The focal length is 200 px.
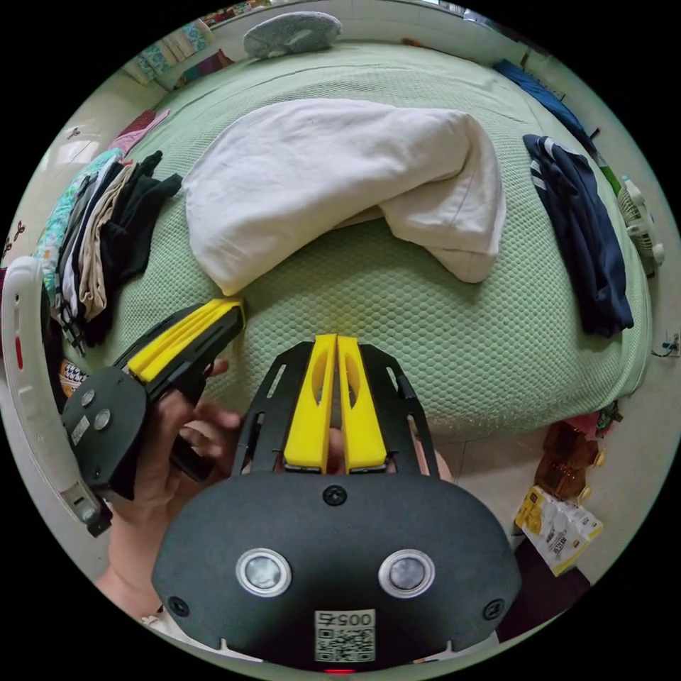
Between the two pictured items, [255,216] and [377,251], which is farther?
[377,251]

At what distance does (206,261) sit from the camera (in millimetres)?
144

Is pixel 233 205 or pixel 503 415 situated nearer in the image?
pixel 233 205

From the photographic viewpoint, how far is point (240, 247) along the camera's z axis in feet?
0.454

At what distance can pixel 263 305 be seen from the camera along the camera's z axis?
0.562ft

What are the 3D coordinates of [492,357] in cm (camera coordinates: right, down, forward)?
(13.3, 1.1, 14.6)

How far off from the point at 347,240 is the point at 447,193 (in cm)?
9.3

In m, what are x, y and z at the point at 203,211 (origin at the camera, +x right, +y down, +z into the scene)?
(-0.136, -0.130, 0.138)

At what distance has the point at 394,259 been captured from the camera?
0.155 m

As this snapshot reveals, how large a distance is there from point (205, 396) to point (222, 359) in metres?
0.064

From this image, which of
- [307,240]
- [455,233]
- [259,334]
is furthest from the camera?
[259,334]

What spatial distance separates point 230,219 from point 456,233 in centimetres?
17.9

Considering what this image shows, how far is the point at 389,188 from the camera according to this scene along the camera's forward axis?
0.114 metres

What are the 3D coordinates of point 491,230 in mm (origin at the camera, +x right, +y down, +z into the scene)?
(109, -83, 106)

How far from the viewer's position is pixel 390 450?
0.063 meters

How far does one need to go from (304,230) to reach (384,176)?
7.2 centimetres

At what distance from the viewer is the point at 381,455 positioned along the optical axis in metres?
0.061

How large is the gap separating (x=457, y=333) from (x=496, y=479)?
38.59 inches

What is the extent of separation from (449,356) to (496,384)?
0.191ft

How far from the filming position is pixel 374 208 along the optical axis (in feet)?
0.464

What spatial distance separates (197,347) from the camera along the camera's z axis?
0.389 ft

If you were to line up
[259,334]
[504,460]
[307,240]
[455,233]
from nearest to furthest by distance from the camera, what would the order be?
[455,233] → [307,240] → [259,334] → [504,460]

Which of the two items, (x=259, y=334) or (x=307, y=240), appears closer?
(x=307, y=240)
